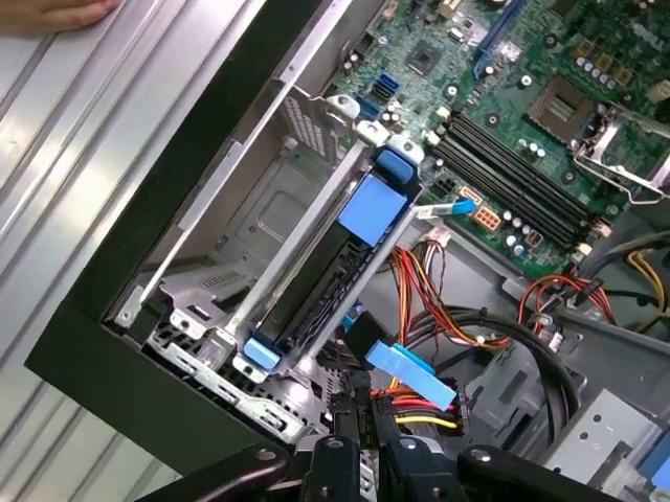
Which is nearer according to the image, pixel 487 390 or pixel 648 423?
pixel 648 423

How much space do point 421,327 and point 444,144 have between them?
14.3cm

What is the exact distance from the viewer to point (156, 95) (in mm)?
346

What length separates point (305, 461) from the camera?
0.358ft

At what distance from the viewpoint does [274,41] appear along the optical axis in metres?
0.170

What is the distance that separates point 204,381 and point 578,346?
24.0cm

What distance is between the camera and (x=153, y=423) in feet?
0.586

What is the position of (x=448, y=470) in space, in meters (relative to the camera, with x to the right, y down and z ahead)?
(0.028, 0.053, 0.102)

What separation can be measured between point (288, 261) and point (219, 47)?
242mm

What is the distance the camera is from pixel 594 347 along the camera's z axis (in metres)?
0.262

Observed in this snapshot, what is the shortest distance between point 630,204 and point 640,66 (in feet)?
0.355

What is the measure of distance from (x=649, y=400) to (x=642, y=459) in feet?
0.100

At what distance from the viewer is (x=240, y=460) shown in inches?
4.02

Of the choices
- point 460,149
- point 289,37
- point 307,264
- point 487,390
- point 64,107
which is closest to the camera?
point 289,37

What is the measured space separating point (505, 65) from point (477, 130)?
0.058 meters

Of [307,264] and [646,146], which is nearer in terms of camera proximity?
[307,264]

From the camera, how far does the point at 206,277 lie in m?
0.260

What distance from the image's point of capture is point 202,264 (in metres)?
0.325

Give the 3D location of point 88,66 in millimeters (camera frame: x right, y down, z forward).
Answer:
(-207, -160, 344)

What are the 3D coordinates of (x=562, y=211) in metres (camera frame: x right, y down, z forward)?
(0.179, -0.035, 0.323)

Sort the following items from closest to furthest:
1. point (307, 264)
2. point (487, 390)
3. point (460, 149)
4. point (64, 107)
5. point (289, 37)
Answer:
point (289, 37), point (307, 264), point (487, 390), point (460, 149), point (64, 107)

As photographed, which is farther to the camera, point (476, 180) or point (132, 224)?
point (476, 180)

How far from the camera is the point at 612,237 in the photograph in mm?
337
